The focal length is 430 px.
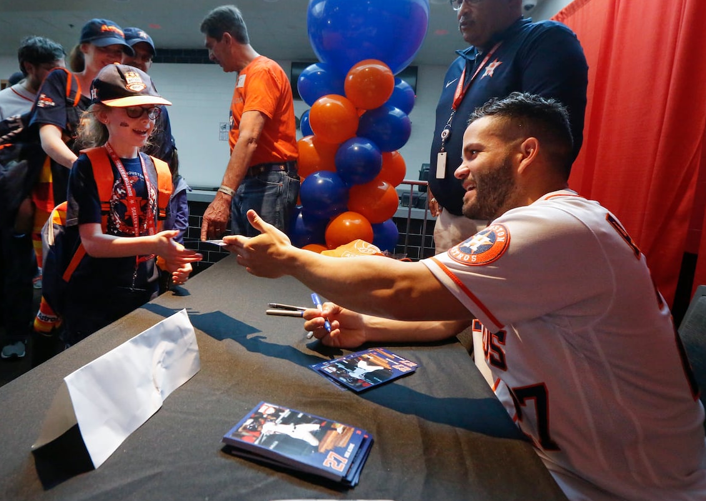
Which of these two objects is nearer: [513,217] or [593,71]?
[513,217]

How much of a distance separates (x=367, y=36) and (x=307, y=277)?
82.1 inches

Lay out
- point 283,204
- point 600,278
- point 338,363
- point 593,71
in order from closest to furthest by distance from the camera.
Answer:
point 600,278 < point 338,363 < point 283,204 < point 593,71

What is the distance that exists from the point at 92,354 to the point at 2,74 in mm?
11313

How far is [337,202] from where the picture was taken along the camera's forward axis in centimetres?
272

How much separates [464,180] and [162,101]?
3.18ft

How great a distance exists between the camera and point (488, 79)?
1.82 meters

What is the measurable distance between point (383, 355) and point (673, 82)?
231 cm

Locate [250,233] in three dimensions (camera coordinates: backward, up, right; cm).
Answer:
(-240, 9, -58)

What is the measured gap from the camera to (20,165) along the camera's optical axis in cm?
217

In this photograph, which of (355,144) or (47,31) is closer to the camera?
(355,144)

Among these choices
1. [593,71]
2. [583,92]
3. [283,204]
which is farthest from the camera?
[593,71]

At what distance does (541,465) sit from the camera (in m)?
0.67

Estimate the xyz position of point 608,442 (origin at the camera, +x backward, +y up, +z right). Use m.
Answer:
(-0.78, -0.35, 0.47)

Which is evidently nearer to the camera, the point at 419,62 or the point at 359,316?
the point at 359,316

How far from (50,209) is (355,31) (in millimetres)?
2023

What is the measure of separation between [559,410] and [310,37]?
9.02 feet

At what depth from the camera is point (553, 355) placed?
81 centimetres

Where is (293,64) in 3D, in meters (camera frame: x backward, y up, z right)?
(-7.94, 3.47, -1.10)

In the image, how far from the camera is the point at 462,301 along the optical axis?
2.64 ft

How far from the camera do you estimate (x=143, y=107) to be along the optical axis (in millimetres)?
1379

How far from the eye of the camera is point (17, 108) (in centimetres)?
250

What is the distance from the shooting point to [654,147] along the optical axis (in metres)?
2.43
